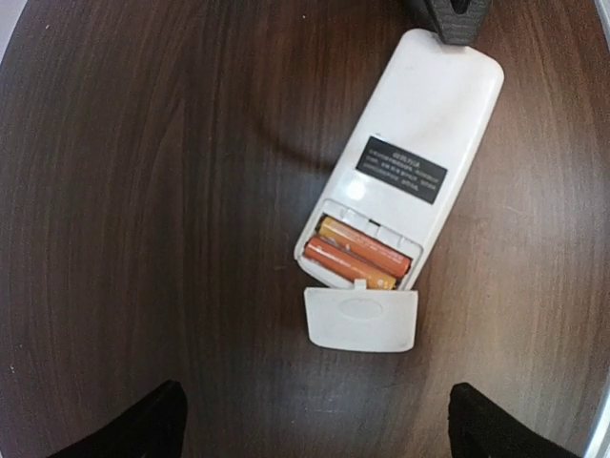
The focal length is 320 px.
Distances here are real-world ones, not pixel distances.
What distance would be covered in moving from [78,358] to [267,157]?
0.721 feet

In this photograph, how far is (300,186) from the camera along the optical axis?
0.16 meters

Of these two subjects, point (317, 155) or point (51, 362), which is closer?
point (317, 155)

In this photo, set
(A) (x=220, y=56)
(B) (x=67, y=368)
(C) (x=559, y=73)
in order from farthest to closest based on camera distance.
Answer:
(B) (x=67, y=368) > (A) (x=220, y=56) > (C) (x=559, y=73)

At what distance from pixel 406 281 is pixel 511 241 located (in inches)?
2.28

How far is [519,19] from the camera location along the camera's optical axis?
0.13 meters

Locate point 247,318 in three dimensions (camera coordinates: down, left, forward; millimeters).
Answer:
(42, 35, 164)

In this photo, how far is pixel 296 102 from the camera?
0.526 feet

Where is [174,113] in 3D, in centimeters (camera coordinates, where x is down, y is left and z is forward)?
(-7.9, 8.7, 18.0)

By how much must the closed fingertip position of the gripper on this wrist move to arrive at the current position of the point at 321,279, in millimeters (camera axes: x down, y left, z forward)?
(-35, -3, 50)

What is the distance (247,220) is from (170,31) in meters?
0.16

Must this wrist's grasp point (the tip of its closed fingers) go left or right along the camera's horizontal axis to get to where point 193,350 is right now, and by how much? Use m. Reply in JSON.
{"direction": "left", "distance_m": 0.071}

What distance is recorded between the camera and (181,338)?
174 mm

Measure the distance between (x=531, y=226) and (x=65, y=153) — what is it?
0.33m

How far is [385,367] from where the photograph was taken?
0.15m

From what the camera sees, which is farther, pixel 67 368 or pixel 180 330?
pixel 67 368

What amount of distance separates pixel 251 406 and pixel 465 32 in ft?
0.72

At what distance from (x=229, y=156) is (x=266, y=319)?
0.09m

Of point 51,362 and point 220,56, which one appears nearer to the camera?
point 220,56

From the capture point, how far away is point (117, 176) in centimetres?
19.0

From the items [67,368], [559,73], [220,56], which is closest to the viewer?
[559,73]

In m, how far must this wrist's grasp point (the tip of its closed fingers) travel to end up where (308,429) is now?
0.08

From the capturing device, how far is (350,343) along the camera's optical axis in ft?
0.45

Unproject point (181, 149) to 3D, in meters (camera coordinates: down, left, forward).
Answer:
(-0.053, 0.079, 0.177)

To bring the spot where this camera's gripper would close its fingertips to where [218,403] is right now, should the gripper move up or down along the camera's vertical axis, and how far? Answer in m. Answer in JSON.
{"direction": "down", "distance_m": 0.045}

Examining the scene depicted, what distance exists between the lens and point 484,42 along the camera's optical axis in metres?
0.14

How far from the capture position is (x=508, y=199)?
5.31 inches
